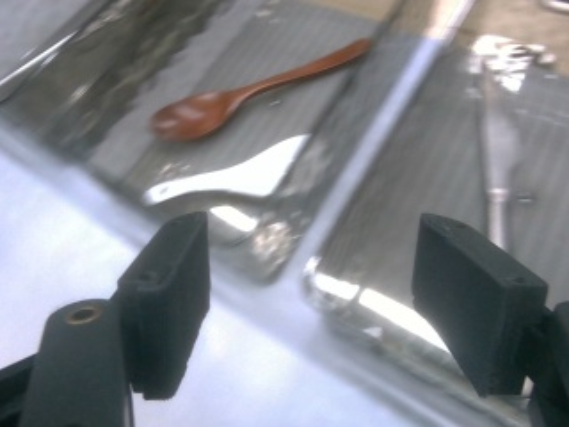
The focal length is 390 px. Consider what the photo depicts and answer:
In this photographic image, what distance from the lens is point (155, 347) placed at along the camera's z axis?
0.07m

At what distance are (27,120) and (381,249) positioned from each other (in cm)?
25.7

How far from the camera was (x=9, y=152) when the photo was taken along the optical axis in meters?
0.33

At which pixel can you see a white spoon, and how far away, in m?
(228, 178), 0.261 m

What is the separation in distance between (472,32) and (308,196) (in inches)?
7.63

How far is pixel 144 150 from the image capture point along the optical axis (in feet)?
0.99

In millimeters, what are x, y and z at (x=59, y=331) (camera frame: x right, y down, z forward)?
(-37, 19, 61)

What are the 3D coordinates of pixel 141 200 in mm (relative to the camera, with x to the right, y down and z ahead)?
(-106, -10, 283)

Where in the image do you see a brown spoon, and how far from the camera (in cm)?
[256, 91], 29.8 cm

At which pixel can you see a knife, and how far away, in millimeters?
(493, 150), 252 millimeters

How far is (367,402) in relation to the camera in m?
0.21

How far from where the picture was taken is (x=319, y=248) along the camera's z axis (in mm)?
247

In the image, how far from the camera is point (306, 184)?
21.4cm

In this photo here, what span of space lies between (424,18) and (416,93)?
0.236 ft

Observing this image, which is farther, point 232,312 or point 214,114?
point 214,114

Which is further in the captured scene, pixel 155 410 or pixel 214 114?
pixel 214 114

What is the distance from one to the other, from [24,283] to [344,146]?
245 millimetres

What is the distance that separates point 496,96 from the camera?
0.27 m

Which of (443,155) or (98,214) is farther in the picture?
(98,214)

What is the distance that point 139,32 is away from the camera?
1.186 feet
